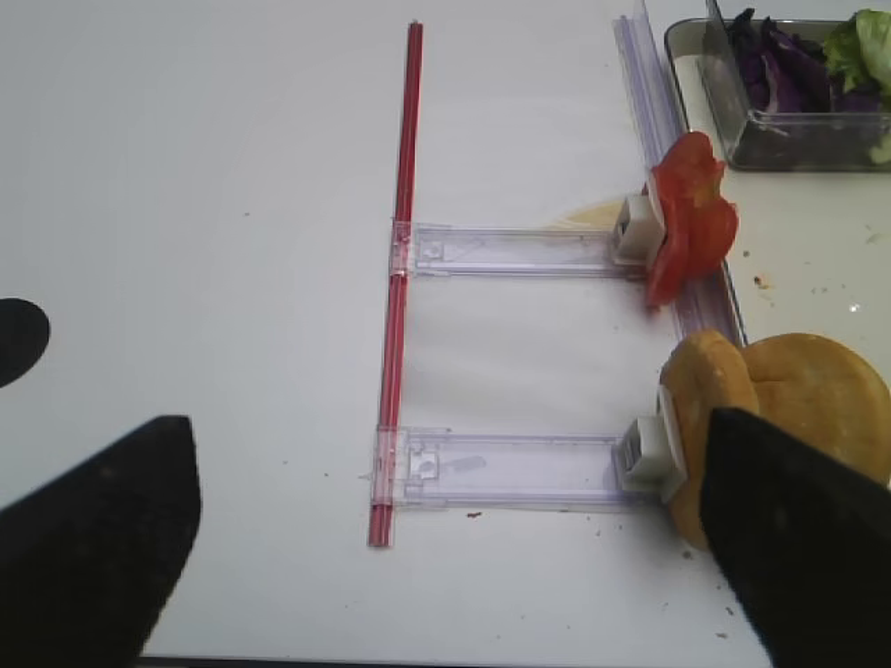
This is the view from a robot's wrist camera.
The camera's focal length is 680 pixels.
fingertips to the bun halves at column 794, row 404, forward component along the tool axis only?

About 5.9 in along the axis.

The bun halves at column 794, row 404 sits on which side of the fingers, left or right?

I'm going with right.

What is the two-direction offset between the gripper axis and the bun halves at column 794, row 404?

It's 5.8 in right and 3.0 in down in the gripper's frame.

